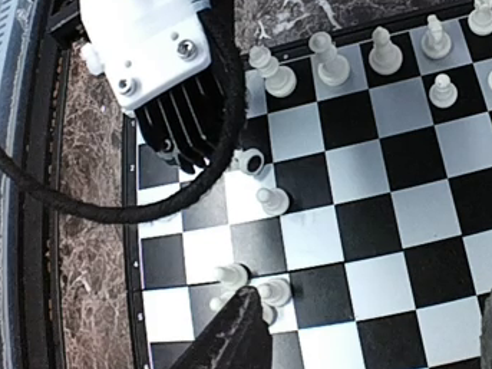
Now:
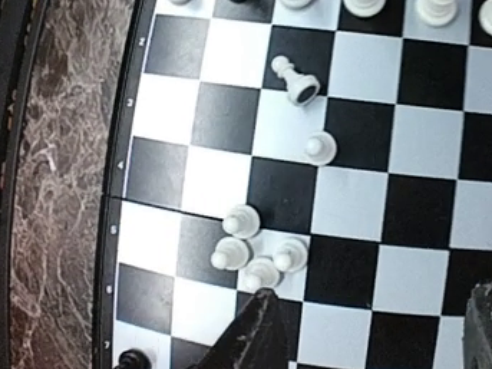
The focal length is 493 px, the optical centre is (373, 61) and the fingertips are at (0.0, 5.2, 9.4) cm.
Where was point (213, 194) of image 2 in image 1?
[208, 264]
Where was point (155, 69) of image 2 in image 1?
[146, 184]
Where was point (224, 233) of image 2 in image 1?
[222, 290]
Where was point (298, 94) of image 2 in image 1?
[246, 165]
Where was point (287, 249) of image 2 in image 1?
[269, 284]
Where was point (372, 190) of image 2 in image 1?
[325, 221]
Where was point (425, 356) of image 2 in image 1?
[416, 350]
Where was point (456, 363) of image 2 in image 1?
[447, 349]
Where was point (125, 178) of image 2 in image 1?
[141, 274]
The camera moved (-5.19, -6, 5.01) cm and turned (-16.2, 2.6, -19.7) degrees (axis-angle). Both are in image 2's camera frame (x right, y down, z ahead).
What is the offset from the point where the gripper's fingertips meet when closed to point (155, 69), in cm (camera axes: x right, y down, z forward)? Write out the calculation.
Match in image 1: (146, 184)
Lens distortion: large, but it has little effect on this depth
With the camera's turn undone = (146, 184) rotated by (16.2, -2.6, 19.7) degrees = (116, -42)
Disparity in y = -42 - 69 = -111 px
Pixels from centre = -42 - 61 = -103 px
Depth = (focal length × move down - pixels from centre × move ahead) / disparity = (493 × (-6) - (-103) × 5.01) / (-111) = (-2958 - (-516.03)) / (-111) = -2441.97 / (-111) = 22.0 cm
Right of the camera ≈ -10.4 cm
Down from the camera ≈ 0.4 cm
From the fingertips = (right, down, depth) - fingertips = (-10.4, 0.4, 22.0) - (0.0, 5.2, 9.4) = (-10.4, -4.8, 12.6) cm
Would the fingertips close on that exact spot? no
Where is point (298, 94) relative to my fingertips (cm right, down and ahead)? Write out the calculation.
Match in image 1: (246, 165)
Lens distortion: small
With the camera's turn undone = (246, 165) rotated by (16.2, -2.6, 19.7) degrees = (219, -26)
Disparity in y = -26 - 94 = -120 px
Pixels from centre = -26 - 61 = -87 px
Depth = (focal length × move down - pixels from centre × move ahead) / disparity = (493 × (-6) - (-87) × 5.01) / (-120) = (-2958 - (-435.87)) / (-120) = -2522.13 / (-120) = 21.0 cm
Right of the camera = (x - centre x) × depth / focal length = (298 - 373) × 21.0 / 493 = -3.2 cm
Down from the camera = (y - centre y) × depth / focal length = (94 - 61) × 21.0 / 493 = 1.4 cm
From the fingertips = (right, down, depth) - fingertips = (-3.2, 1.4, 21.0) - (0.0, 5.2, 9.4) = (-3.2, -3.8, 11.6) cm
Would the fingertips close on that exact spot? no
